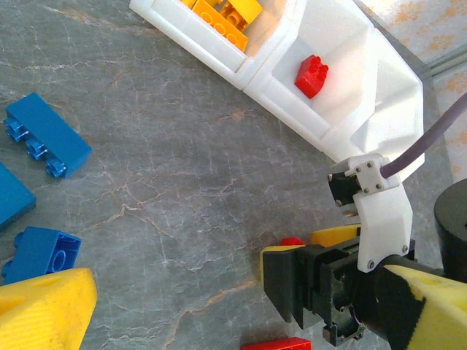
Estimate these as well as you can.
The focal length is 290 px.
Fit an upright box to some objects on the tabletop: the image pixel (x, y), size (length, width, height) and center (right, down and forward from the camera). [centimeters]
- blue toy brick: [46, 135], [5.1, 2.5, 3.1], [-12.1, -2.1, 18.4] cm

